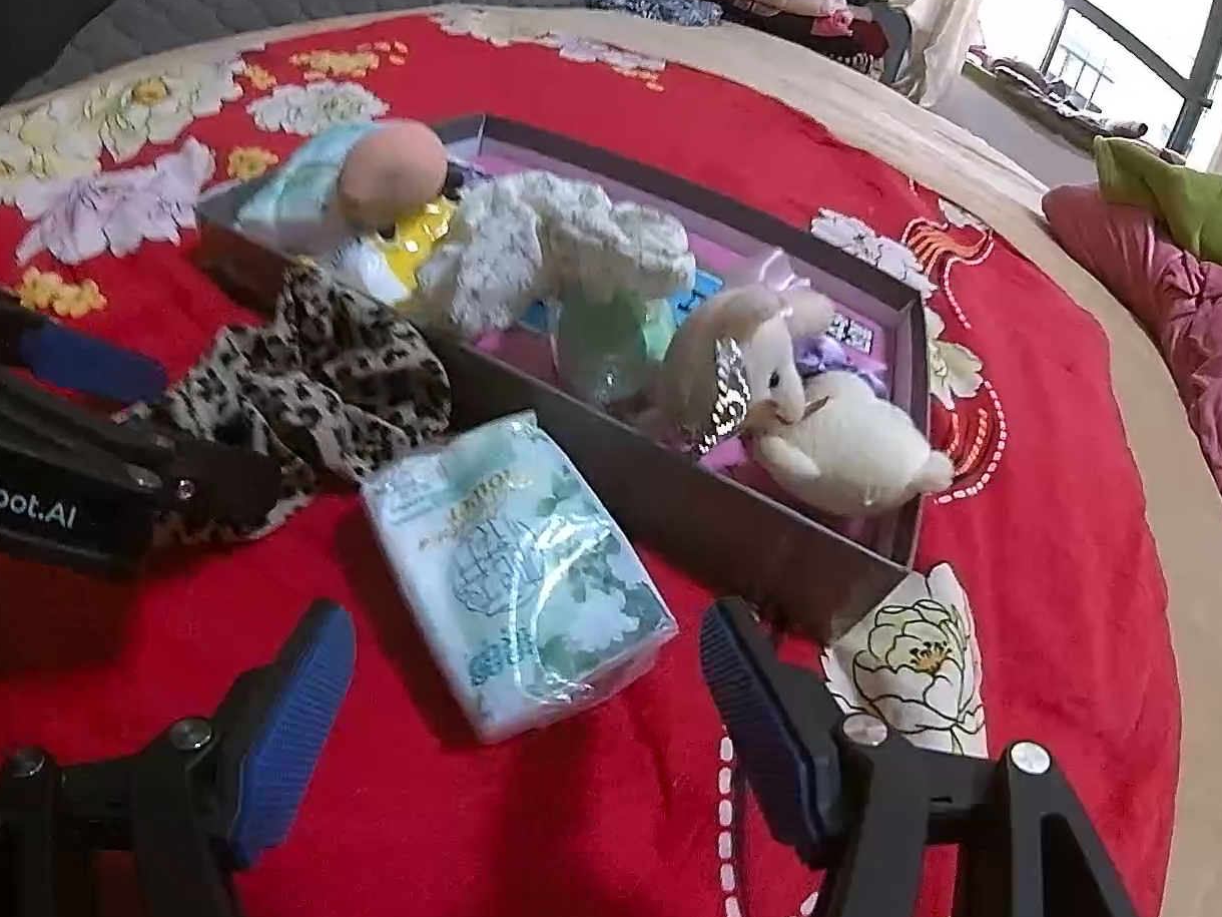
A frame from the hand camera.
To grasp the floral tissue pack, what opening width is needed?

5.5 centimetres

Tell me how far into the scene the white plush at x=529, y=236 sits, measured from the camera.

17.2 centimetres

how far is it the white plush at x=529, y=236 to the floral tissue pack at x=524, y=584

9.9 centimetres

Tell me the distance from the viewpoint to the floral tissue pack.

14.2 centimetres

